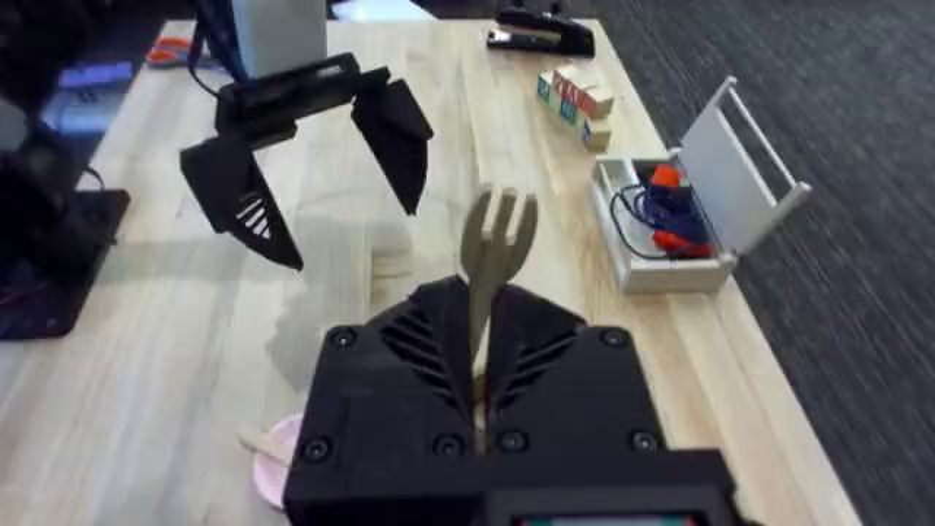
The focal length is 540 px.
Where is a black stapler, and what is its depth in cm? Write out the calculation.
Pixel: (531, 31)
Edges: (497, 23), (590, 31)
Apparent span = sqrt((590 - 497)^2 + (31 - 23)^2) = 93 px
Physical span: about 15.6 cm
Depth = focal length * physical span / apparent span = 540 * 15.6 / 93 = 90.6 cm
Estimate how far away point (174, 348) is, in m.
0.516
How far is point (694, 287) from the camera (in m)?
0.582
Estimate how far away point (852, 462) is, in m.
1.388
